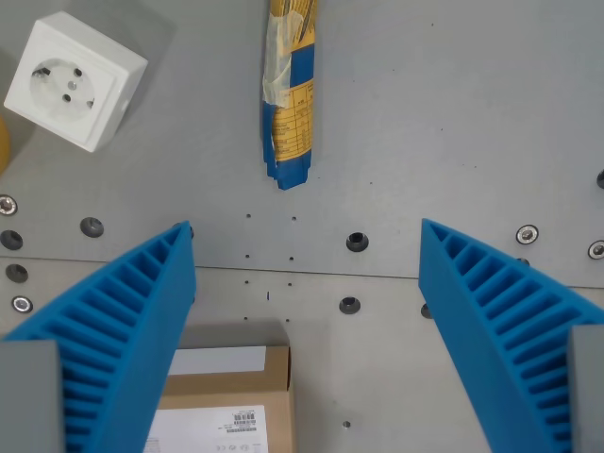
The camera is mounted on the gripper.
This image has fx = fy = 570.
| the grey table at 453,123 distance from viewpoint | 418mm |
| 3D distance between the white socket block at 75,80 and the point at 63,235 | 138mm |
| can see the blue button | nope |
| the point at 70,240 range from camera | 455mm |
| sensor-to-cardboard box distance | 445mm |
